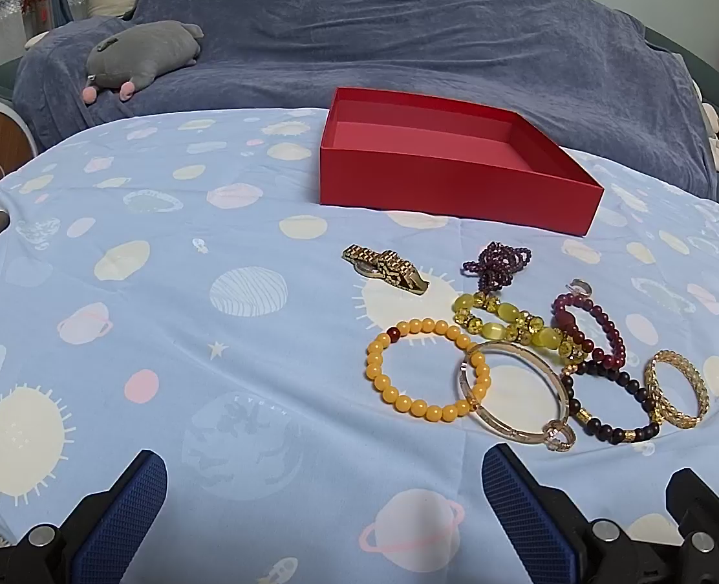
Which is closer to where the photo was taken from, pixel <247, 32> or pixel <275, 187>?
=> Pixel <275, 187>, it seems.
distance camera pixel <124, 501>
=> 7.3cm, roughly.
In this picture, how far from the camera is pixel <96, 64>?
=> Close to 83.6cm.
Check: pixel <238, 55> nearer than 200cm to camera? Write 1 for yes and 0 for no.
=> 1
